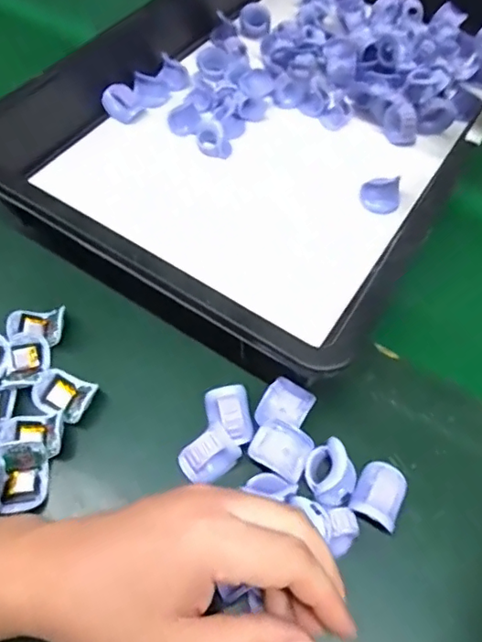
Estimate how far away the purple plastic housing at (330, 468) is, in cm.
35.3
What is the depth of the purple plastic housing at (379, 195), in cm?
49.3
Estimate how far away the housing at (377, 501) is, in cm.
34.3
